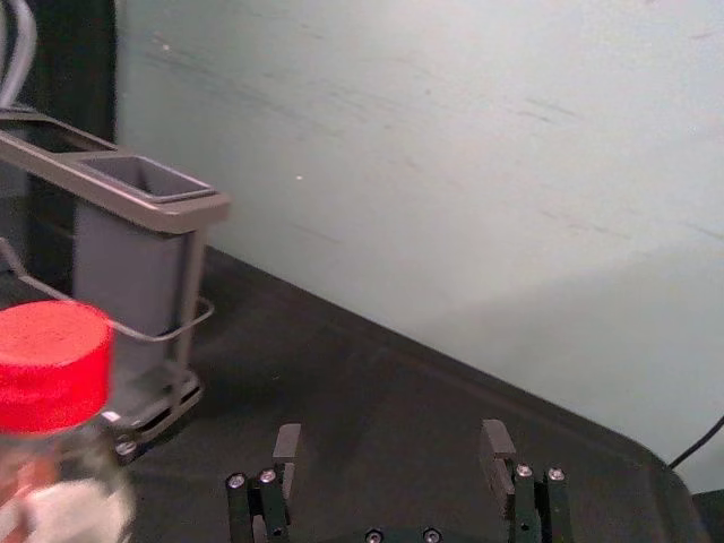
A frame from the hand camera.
Depth estimate for point (598, 129), please. Measure in inches.
Answer:
24.7 in.
Which is the far one, point (681, 218) or point (225, 87)?
Answer:
Point (225, 87).
Find the distance between point (656, 446) and the camera. Measure in inches.
Answer:
29.3 in.
How far away from the viewer does point (65, 483) sit? Measure in inches.
Answer:
4.6 in.
Which is the far one, point (488, 520) or point (554, 252)?
Answer:
Point (554, 252).
